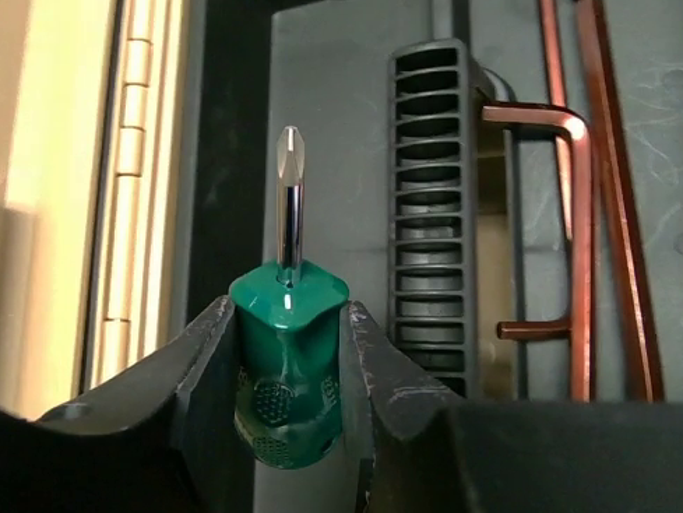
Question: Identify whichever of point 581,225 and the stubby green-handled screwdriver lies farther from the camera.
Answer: Point 581,225.

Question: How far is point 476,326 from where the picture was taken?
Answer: 0.167 metres.

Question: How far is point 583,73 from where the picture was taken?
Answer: 0.209 metres.

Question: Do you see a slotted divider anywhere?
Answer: Yes.

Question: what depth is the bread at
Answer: I can't spot any bread.

